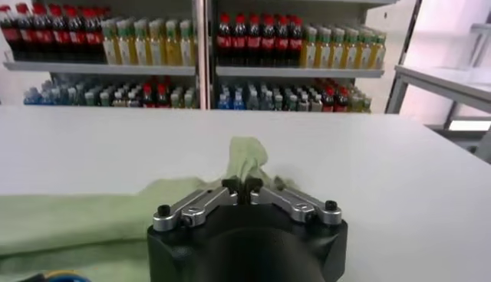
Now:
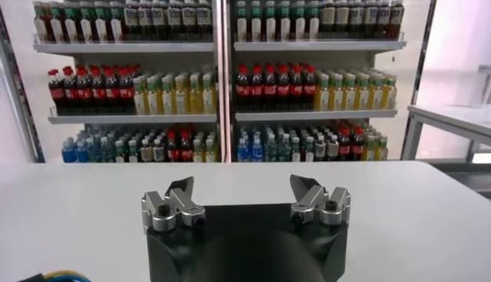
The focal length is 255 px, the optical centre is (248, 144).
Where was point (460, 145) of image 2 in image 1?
[440, 112]
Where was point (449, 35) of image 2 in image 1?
out of view
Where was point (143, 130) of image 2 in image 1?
[117, 83]
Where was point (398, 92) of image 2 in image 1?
[387, 52]
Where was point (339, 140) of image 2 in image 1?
[323, 100]
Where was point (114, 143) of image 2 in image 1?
[84, 95]
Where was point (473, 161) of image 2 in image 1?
[450, 128]
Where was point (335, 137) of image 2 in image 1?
[319, 97]
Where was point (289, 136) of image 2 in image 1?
[272, 93]
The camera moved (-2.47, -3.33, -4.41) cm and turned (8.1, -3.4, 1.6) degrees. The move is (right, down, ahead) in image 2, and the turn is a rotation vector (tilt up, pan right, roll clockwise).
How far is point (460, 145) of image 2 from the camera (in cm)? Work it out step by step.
Match in image 1: (440, 112)
Lens distortion: small
With the camera's turn undone = (440, 112) rotated by (-8.1, 3.4, -1.6) degrees = (462, 142)
Shift in y = 142 − 145 = -3 px, too small to triangulate
Depth ≈ 210.0 cm
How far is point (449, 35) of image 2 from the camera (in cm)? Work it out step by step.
Match in image 1: out of view, so can't triangulate
Depth ≈ 185.7 cm
